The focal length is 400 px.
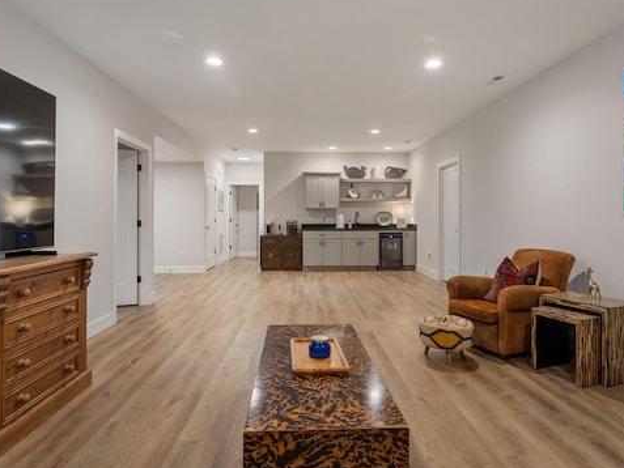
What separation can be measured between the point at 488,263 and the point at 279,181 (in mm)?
5027

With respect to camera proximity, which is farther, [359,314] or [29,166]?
[359,314]

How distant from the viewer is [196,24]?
294 centimetres

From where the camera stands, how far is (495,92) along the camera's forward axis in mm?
4556

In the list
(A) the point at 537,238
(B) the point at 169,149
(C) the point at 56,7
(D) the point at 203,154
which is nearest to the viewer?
(C) the point at 56,7

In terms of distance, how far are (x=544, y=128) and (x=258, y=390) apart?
3.79 meters

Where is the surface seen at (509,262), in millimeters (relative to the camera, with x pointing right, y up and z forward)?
(1788, -250, 3564)

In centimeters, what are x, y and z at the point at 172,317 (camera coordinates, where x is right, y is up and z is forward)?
(-162, -96, 467)

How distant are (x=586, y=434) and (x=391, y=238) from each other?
20.8 feet

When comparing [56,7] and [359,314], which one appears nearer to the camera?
[56,7]

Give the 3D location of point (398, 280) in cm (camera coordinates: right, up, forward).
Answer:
(157, -83, 719)

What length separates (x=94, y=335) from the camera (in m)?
3.93

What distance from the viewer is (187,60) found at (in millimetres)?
3606

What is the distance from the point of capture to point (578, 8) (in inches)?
106

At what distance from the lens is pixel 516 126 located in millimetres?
4457

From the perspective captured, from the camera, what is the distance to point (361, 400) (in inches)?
65.5

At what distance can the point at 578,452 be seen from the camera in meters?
1.96

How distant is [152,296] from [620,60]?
219 inches

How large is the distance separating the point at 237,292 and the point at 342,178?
154 inches

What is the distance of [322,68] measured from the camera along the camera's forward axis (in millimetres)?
3820

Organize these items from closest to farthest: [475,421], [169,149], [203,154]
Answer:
[475,421] → [169,149] → [203,154]

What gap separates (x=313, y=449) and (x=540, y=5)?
3081 mm
